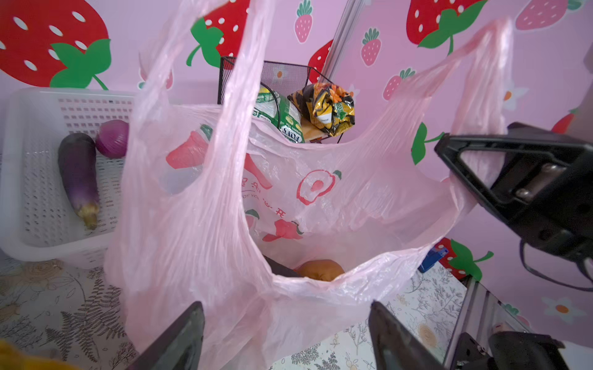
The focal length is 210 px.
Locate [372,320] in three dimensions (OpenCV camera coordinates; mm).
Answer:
(37, 51, 89)

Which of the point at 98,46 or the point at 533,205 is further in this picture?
the point at 98,46

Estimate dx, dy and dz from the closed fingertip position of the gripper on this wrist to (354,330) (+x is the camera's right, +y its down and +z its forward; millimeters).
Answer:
(121, 178, 276)

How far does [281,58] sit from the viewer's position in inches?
24.90

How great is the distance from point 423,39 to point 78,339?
2.870ft

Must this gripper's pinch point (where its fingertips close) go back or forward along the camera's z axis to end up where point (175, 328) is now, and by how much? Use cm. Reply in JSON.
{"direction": "back", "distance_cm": 1.8}

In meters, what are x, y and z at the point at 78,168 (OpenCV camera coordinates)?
(-0.357, -0.043, 0.353)

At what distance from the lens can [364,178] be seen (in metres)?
0.25

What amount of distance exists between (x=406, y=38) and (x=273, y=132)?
59.4 cm

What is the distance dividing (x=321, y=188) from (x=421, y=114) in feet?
0.42

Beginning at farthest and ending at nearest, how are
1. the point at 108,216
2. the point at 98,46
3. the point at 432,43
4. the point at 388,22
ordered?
1. the point at 388,22
2. the point at 432,43
3. the point at 98,46
4. the point at 108,216

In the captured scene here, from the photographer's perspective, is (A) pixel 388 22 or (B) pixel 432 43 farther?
(A) pixel 388 22

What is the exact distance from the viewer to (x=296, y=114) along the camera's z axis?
41.6 cm

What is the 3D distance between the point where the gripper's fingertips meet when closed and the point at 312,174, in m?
0.18

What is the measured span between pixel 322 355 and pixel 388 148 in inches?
12.16

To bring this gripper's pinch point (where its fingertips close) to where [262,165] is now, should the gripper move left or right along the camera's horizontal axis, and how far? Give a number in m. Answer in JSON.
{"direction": "left", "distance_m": 0.029}

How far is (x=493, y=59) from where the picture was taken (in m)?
0.13

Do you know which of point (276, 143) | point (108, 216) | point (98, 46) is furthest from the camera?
point (98, 46)

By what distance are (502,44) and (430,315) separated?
0.50m

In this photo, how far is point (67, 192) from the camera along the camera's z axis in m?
0.33

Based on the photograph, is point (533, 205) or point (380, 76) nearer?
point (533, 205)

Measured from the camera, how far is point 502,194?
16.4 cm

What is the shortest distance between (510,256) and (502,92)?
0.60 metres

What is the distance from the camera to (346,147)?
240 millimetres

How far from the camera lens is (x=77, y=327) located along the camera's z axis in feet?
0.84

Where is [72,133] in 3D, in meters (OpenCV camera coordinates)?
(-0.429, -0.114, 0.412)

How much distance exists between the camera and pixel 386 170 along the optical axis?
0.23m
